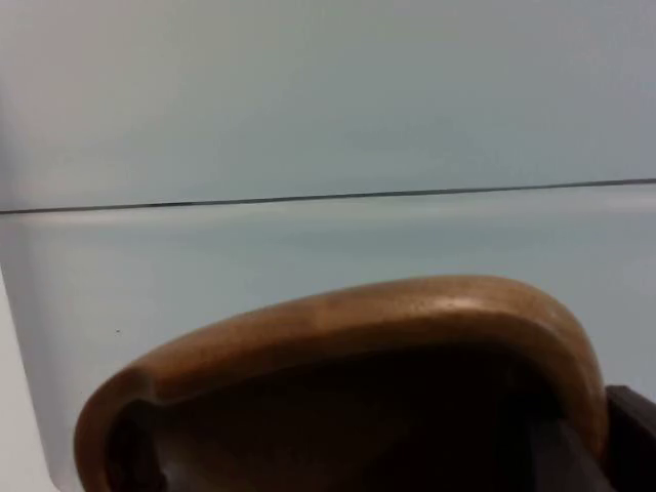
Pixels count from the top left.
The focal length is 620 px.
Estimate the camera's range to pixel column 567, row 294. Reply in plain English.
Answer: Roughly 465 mm from the viewpoint.
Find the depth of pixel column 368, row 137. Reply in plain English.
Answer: Maybe 456 mm.
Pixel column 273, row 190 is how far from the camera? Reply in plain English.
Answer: Close to 482 mm.
